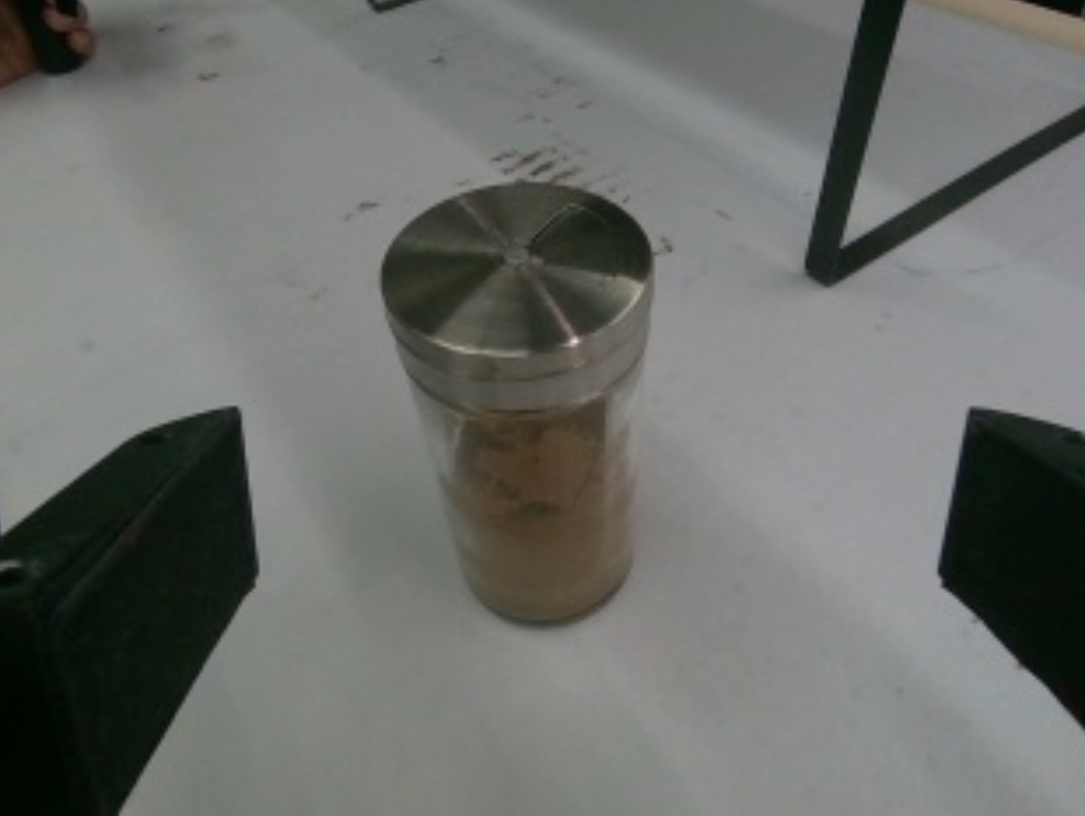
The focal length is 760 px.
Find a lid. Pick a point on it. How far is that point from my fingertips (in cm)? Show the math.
Where the fingertips would meet: at (584, 439), depth ≈ 11.2 cm
Lid: at (516, 271), depth ≈ 13.3 cm
Ahead = object depth - fingertip depth = 13.3 - 11.2 = 2.1 cm
Right of the fingertips ≈ -1.0 cm
Down from the fingertips ≈ -2.8 cm
Total distance = √(ahead² + right² + down²) = √(2.1² + (-1.0)² + (-2.8)²) = 3.6 cm
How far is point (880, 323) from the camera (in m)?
0.257
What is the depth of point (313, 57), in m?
0.444
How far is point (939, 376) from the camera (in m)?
0.239
